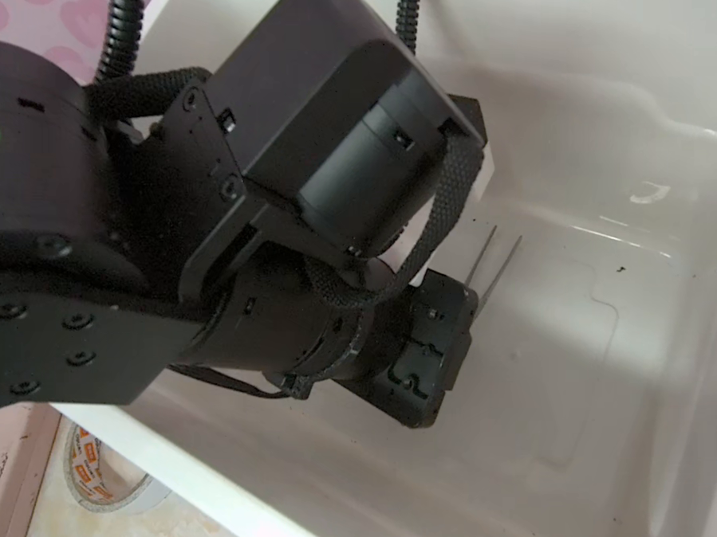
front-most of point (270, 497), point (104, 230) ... Point (104, 230).
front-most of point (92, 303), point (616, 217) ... Point (92, 303).
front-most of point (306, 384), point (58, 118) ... Point (58, 118).
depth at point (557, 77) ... 25.1 cm.
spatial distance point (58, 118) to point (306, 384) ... 12.3 cm.
